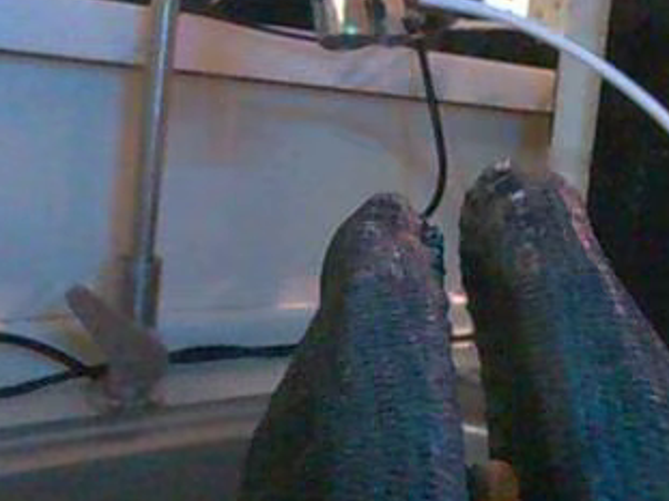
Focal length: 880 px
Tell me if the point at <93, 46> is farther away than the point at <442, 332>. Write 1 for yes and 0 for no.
1

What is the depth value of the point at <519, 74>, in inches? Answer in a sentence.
Looking through the camera, the point at <519, 74> is about 27 in away.

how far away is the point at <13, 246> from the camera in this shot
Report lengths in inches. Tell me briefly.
The depth of the point at <13, 246> is 21 in.

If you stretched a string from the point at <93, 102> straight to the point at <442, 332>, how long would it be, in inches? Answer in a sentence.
The vector from the point at <93, 102> to the point at <442, 332> has a length of 20 in.

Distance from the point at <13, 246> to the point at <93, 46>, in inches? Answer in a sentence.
The real-world distance between the point at <93, 46> and the point at <13, 246> is approximately 5 in.

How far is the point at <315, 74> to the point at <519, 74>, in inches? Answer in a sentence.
The segment joining the point at <315, 74> and the point at <519, 74> has a length of 8 in.

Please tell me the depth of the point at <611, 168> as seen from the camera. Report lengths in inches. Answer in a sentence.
Along the camera's viewing axis, the point at <611, 168> is 23 in out.

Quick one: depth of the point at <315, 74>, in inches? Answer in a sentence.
Measured from the camera, the point at <315, 74> is 23 in away.

